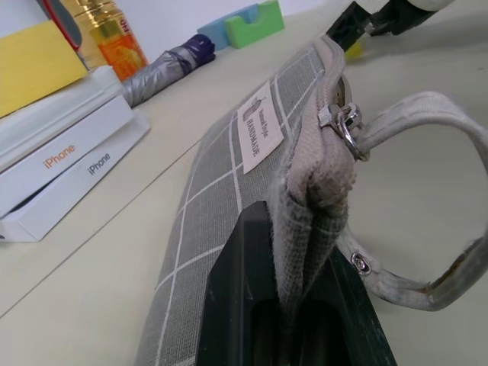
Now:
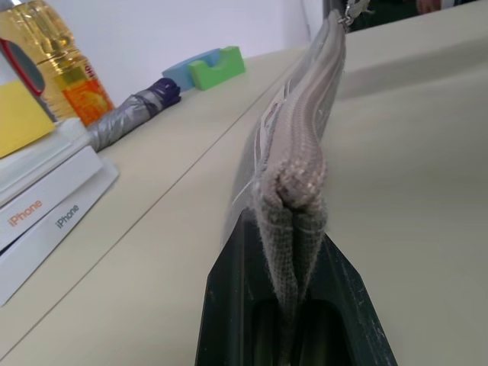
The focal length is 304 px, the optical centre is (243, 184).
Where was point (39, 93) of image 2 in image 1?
[76, 48]
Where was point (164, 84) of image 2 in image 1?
[198, 40]
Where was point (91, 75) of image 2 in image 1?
[126, 29]
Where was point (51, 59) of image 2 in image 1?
[87, 11]
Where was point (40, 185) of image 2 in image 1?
[73, 130]
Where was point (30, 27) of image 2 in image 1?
out of view
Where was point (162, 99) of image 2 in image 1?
[196, 56]
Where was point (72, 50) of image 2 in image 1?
[108, 3]
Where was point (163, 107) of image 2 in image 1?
[197, 65]
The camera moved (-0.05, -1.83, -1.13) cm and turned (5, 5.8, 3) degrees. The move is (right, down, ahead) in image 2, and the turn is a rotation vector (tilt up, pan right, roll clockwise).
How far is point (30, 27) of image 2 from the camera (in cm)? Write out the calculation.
Same point in image 1: out of view, so can't triangulate
Depth by eye ≈ 46.0 cm
